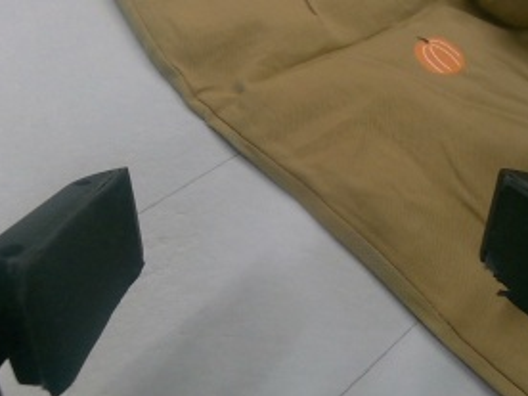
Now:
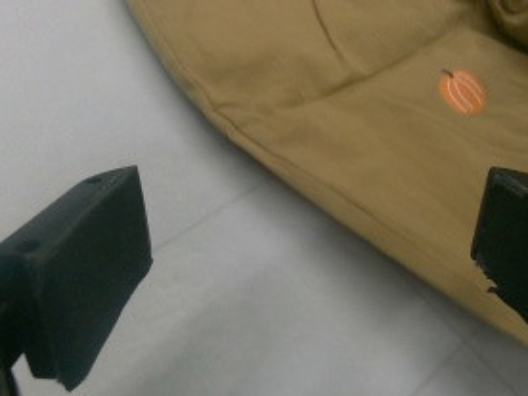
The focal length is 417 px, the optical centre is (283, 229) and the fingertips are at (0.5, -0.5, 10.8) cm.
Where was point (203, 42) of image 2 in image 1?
[181, 24]
